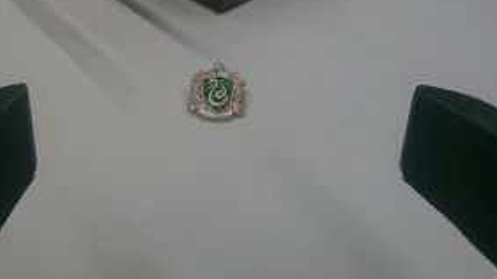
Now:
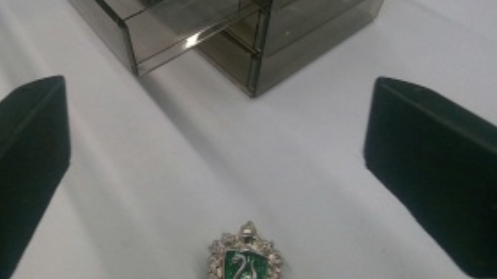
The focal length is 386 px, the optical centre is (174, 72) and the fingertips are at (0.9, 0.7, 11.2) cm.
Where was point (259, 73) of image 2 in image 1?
out of view
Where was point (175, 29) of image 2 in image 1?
out of view
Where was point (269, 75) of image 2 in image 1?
out of view
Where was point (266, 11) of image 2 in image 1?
out of view
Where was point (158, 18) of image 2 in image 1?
out of view
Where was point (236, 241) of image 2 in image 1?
[210, 72]
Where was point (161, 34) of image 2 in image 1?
out of view
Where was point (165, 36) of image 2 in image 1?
out of view
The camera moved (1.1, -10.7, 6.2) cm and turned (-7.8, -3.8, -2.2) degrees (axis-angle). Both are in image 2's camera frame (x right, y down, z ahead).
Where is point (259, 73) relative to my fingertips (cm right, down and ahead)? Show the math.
In image 1: out of view, so can't triangulate
Estimated depth ≈ 23.1 cm
Right of the camera = (x - centre x) * depth / focal length = (259 - 174) * 23.1 / 386 = 5.1 cm
Down from the camera = (y - centre y) * depth / focal length = (73 - 72) * 23.1 / 386 = 0.1 cm
Offset = (right, down, depth) - fingertips = (5.1, 0.1, 23.1) - (0.9, 0.7, 11.2) = (4.2, -0.6, 11.9) cm
If I closed now, would that point be between the fingertips? no
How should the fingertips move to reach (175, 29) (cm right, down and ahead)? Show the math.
In image 1: out of view, so can't triangulate
Estimated depth ≈ 17.1 cm
Right of the camera = (x - centre x) * depth / focal length = (175 - 174) * 17.1 / 386 = 0.0 cm
Down from the camera = (y - centre y) * depth / focal length = (29 - 72) * 17.1 / 386 = -1.9 cm
Offset = (right, down, depth) - fingertips = (0.0, -1.9, 17.1) - (0.9, 0.7, 11.2) = (-0.9, -2.6, 5.9) cm
If I closed now, would that point be between the fingertips? no
